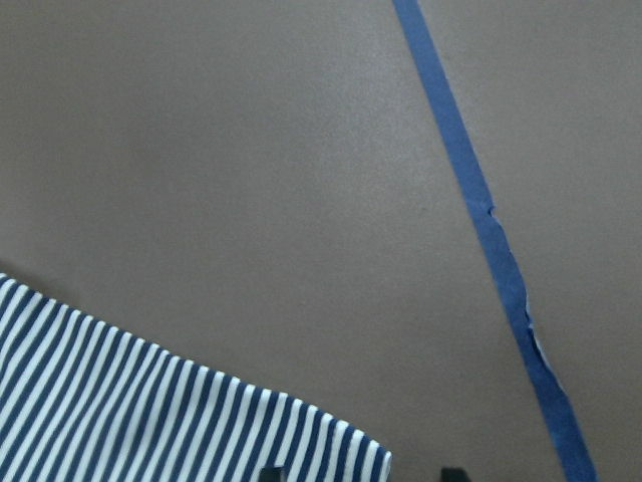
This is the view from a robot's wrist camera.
**Question:** In this image, which is closer: pixel (567, 35) or pixel (519, 410)?
**Answer:** pixel (519, 410)

**Question:** How much distance separates the camera from pixel (482, 249)? Report lengths in inches. Digits only.
**Answer:** 6.9

**Question:** what depth is pixel (170, 330) at
Report lengths in inches. Digits only.
**Answer:** 7.3

**Question:** What is the distance between the camera and pixel (500, 33)? Report lengths in inches. Digits only.
**Answer:** 7.7

**Question:** Estimate the camera's range to pixel (105, 324). Report lengths in inches. Digits only.
**Answer:** 7.4

**Question:** Determine whether pixel (556, 158) is located at a distance greater than 10 inches from the camera. Return a boolean.
**Answer:** false

